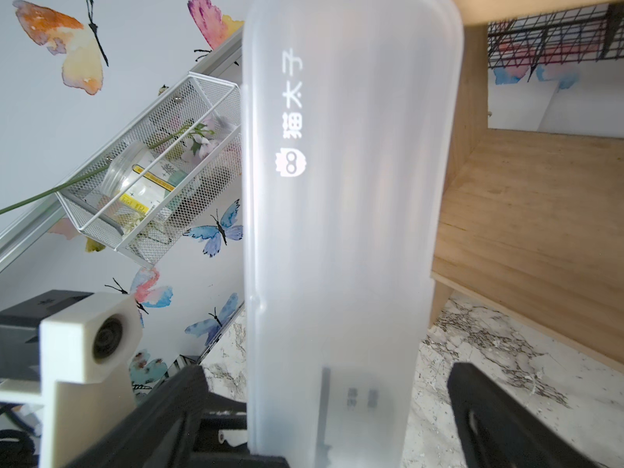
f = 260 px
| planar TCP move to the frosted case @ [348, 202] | right 1.0 centimeters, up 5.5 centimeters |
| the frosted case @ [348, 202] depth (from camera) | 9.3 centimeters |
